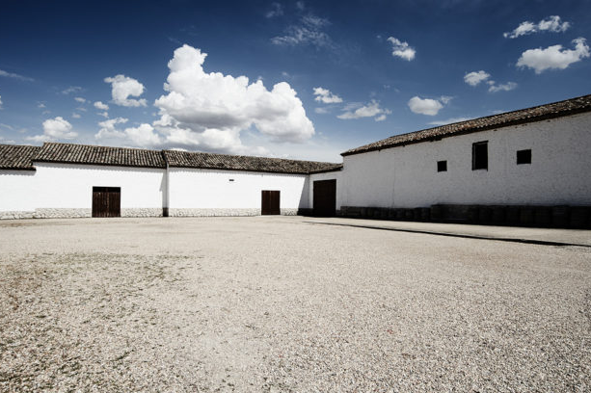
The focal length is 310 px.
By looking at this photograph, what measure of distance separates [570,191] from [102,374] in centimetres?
1606

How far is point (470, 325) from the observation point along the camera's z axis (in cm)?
264

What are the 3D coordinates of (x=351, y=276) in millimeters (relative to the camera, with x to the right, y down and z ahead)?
(780, 1124, 4303)

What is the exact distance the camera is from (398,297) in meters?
3.40

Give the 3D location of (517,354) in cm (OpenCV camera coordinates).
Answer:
(156, 111, 214)

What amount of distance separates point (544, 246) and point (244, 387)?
8.24 m

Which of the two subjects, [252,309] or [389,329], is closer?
[389,329]

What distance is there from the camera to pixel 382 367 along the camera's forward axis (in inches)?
78.8

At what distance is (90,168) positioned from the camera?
67.2 feet

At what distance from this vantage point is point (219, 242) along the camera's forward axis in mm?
7887

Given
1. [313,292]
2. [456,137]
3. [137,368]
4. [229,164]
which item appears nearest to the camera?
[137,368]

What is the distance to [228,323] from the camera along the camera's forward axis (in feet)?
8.96

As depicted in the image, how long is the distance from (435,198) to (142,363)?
57.2 feet

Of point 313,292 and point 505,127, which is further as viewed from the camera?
point 505,127

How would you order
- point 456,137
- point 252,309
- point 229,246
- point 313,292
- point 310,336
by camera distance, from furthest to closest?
1. point 456,137
2. point 229,246
3. point 313,292
4. point 252,309
5. point 310,336

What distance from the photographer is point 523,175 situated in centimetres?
1370

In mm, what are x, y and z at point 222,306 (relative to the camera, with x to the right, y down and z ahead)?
(-734, 1109, 3127)

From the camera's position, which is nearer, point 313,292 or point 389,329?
point 389,329

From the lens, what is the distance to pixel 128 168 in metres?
21.5

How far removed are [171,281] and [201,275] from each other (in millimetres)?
459

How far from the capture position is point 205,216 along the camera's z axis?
23.4m

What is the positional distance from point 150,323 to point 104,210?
21.4 metres

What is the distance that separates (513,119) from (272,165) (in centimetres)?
1775
